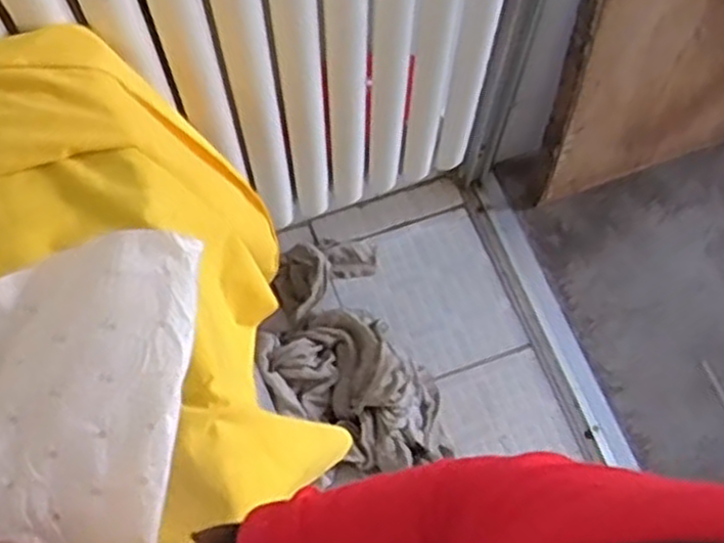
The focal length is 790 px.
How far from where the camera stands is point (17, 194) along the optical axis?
627 mm

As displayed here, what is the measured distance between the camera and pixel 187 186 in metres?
0.747

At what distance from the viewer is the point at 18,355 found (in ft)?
1.805

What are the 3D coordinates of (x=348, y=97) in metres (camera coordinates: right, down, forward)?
(-0.018, -0.227, 1.025)

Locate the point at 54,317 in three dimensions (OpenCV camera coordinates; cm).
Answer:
(-21.6, 3.2, 55.3)

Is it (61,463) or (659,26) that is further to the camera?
(659,26)

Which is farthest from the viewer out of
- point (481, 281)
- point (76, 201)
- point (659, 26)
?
point (481, 281)

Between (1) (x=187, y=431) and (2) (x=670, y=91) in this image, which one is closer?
(1) (x=187, y=431)

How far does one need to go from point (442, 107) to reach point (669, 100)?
0.527 meters

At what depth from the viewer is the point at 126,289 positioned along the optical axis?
1.816 feet

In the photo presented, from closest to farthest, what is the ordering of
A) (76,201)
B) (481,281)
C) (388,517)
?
(388,517), (76,201), (481,281)

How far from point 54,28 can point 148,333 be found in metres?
0.323

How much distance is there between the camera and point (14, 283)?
55.8cm

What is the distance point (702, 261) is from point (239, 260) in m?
1.092

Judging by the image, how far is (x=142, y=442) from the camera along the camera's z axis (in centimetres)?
53.1

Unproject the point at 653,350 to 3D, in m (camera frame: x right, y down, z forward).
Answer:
(0.541, 0.145, 1.495)

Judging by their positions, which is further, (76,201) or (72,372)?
(76,201)

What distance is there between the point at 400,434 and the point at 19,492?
2.942 ft

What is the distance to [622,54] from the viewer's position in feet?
4.172

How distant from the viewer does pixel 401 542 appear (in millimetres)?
394

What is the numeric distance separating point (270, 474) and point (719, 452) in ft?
3.754

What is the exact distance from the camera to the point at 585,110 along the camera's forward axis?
1.380 m

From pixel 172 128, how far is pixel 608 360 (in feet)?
3.272
